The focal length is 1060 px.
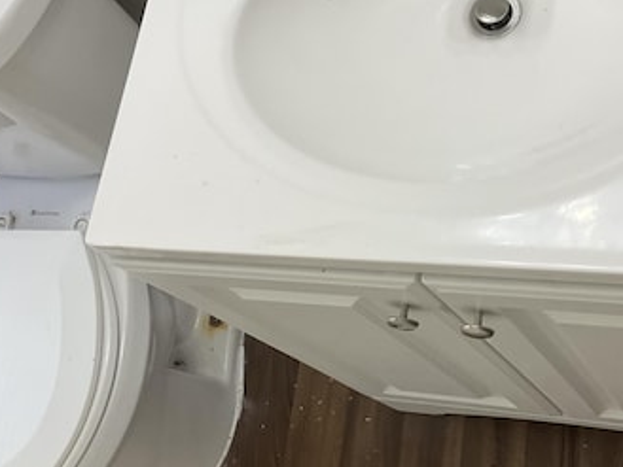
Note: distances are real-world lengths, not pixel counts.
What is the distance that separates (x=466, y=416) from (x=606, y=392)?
439 mm

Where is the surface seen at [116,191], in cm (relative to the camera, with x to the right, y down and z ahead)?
(-17, -4, 93)

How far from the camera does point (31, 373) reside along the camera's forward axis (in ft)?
4.61

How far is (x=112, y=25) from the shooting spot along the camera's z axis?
139 centimetres

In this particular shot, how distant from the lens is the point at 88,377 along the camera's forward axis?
1.37m

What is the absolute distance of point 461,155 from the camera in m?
0.93

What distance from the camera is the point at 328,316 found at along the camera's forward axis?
1.05 m

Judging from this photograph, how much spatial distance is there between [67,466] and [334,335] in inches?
16.8

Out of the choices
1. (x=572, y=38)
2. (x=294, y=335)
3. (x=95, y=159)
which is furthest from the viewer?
(x=95, y=159)

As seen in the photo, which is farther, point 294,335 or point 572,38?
point 294,335

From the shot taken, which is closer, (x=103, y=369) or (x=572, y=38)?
(x=572, y=38)

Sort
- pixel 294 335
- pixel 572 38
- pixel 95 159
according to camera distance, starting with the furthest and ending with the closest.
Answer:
pixel 95 159 > pixel 294 335 > pixel 572 38

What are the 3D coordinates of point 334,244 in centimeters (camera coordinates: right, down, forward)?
(2, 1, 84)

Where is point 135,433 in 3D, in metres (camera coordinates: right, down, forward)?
(-0.26, 0.29, 1.60)

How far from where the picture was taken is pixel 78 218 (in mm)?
1531

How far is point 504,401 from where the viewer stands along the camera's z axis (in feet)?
4.53

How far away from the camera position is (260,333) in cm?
120

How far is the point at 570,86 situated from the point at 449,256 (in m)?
0.23

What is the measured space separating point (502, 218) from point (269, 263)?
0.67 feet

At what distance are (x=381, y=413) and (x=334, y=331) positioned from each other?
58 cm

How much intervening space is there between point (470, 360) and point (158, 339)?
0.54m

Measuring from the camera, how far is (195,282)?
1004mm

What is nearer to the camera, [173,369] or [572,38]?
[572,38]
